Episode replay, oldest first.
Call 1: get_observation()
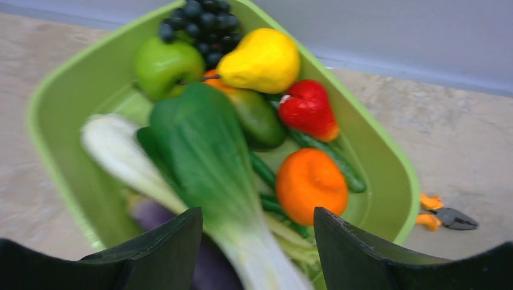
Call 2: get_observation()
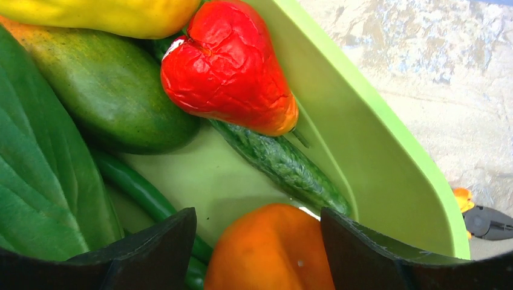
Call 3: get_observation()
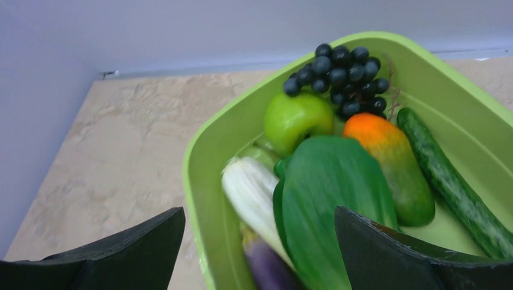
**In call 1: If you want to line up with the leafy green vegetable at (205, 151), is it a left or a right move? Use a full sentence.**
The leafy green vegetable at (205, 151) is positioned to the gripper's left.

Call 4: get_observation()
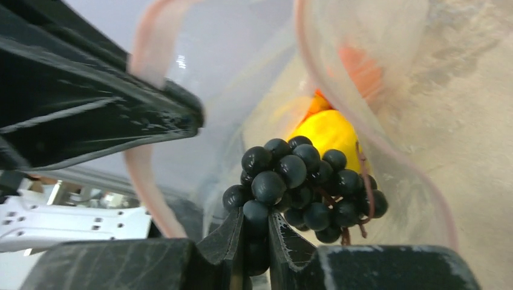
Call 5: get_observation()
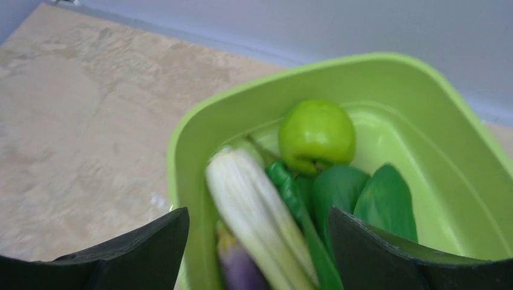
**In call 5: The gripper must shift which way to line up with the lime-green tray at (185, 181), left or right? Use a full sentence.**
The lime-green tray at (185, 181) lies to the gripper's left.

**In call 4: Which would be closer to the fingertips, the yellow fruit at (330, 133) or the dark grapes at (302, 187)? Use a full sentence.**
Between the dark grapes at (302, 187) and the yellow fruit at (330, 133), the end-of-arm tool is nearest to the dark grapes.

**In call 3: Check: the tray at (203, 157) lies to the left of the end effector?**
yes

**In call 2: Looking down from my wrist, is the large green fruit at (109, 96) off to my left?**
yes

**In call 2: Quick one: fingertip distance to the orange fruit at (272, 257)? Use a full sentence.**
Measured at the fingertips, my distance to the orange fruit at (272, 257) is 3.5 cm.

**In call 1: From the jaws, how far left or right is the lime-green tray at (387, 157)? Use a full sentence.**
The sideways correction needed to align the end effector with the lime-green tray at (387, 157) is 13.8 cm to the right.

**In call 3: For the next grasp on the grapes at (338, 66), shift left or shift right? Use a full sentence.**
For alignment with the grapes at (338, 66), the direction of travel is right.

